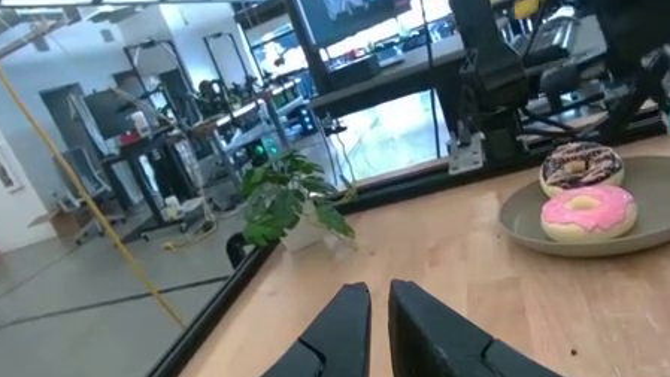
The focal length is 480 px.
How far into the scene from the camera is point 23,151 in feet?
16.284

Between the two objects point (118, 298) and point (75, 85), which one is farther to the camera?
point (75, 85)

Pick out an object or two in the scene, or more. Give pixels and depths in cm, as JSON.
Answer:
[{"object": "chocolate-sprinkled donut", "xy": [581, 167], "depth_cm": 49.6}, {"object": "pink donut", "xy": [588, 212], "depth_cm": 43.3}]

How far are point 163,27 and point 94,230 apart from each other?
224.4 centimetres

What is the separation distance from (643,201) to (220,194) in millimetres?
4158

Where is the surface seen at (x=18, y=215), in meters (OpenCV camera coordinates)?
(-3.361, 0.286, 5.026)

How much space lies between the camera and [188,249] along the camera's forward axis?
373.2cm

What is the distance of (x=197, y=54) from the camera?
495.9 centimetres

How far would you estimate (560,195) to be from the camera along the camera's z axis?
0.470m

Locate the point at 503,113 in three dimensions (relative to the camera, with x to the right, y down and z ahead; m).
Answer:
(0.238, -0.105, 0.692)

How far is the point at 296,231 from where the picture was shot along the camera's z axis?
2.219 ft

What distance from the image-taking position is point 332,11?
1.275 meters

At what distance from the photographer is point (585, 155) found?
1.664ft

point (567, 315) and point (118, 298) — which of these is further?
point (118, 298)

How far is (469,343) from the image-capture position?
7.1 cm

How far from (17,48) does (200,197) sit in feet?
7.575

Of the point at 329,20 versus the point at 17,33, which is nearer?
the point at 329,20

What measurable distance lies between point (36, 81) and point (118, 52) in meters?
0.819
